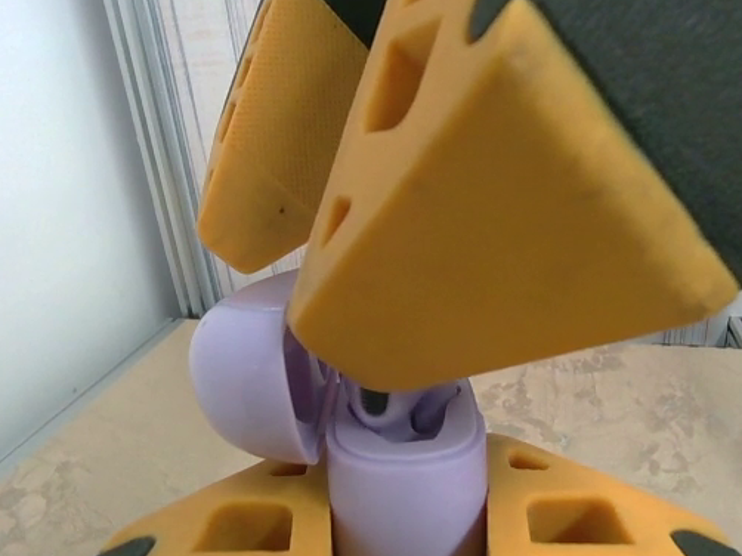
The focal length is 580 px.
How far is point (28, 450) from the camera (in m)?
0.57
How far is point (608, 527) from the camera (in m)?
0.07
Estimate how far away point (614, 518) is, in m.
0.07
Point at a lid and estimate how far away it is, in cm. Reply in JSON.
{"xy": [265, 391], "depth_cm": 6.6}
